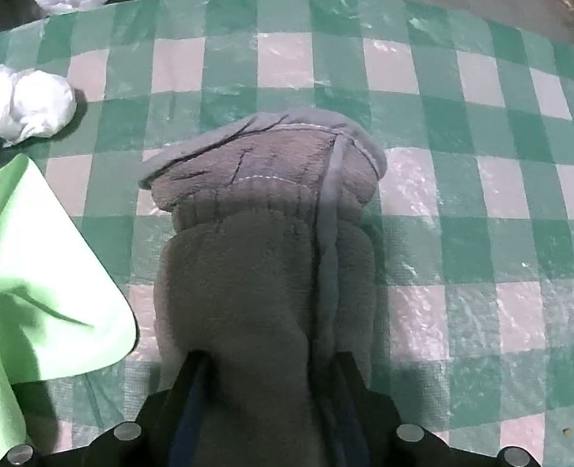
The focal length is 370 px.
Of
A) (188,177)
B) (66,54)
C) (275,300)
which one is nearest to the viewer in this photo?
(275,300)

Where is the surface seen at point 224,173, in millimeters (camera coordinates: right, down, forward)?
(-26, -26, 154)

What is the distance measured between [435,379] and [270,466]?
8.6cm

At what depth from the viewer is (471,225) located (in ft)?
0.558

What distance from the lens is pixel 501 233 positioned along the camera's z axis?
0.169 metres

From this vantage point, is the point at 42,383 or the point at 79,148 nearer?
the point at 42,383

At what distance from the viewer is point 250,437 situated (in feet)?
0.360

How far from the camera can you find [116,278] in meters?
0.158

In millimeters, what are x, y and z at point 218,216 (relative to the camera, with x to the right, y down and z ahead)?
(-28, -7, 147)

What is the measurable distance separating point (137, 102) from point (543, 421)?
27.4 cm

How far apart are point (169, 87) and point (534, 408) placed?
255mm

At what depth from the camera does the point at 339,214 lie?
0.502 feet

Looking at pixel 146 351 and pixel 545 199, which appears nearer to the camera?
pixel 146 351

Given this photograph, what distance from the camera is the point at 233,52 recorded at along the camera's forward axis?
0.184 metres

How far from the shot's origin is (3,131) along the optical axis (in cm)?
14.9

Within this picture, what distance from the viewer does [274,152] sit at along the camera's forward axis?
0.517 feet

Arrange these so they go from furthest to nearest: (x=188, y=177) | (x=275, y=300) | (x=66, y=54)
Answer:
(x=66, y=54), (x=188, y=177), (x=275, y=300)

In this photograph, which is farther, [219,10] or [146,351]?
[219,10]

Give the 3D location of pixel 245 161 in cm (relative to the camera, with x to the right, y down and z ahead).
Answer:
(-1.7, -3.1, 15.6)

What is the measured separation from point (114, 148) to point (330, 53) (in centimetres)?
12.6

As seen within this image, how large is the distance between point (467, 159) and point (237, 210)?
12.5 cm

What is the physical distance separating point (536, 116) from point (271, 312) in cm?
20.2

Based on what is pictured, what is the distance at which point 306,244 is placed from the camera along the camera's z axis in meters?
0.143
